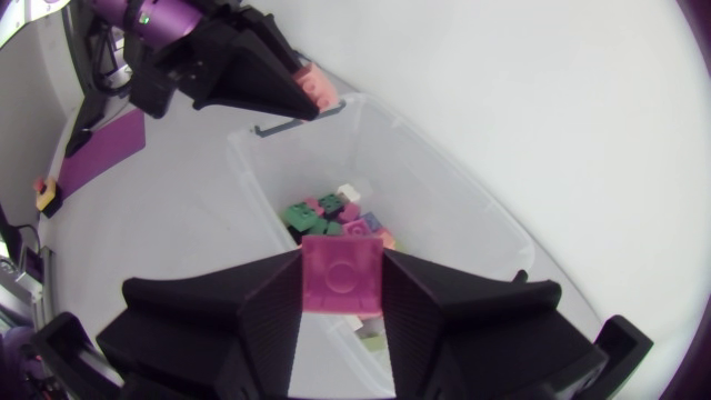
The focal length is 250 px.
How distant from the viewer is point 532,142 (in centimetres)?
35.5

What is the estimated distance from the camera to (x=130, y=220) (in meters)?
0.338

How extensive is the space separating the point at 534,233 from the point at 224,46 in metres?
0.577

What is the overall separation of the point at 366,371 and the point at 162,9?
0.821 feet

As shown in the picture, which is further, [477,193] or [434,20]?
[434,20]

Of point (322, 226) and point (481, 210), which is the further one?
point (322, 226)

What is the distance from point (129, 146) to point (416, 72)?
71.1 cm

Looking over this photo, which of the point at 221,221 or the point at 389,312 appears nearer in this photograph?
the point at 389,312

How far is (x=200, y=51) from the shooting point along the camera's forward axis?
10.6 cm

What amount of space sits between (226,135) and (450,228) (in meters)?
0.477

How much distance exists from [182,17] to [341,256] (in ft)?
0.517

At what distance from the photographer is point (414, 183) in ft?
0.949

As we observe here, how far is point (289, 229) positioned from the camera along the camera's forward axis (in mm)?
322

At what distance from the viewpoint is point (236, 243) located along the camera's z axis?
349 millimetres

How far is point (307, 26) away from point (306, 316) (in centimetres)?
82.7

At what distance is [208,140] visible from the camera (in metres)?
0.489

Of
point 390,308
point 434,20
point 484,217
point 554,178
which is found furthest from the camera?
point 434,20

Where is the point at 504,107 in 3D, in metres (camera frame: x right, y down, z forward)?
(0.287, -0.144, 0.374)

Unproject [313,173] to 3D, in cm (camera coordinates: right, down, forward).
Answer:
(-4.4, -1.9, 35.2)

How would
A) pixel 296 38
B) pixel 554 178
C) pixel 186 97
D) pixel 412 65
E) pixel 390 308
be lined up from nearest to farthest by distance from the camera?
pixel 390 308 < pixel 554 178 < pixel 412 65 < pixel 186 97 < pixel 296 38

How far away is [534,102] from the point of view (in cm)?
32.0

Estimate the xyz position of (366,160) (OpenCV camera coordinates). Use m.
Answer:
(0.029, -0.037, 0.350)

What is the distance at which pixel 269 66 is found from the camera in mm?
128
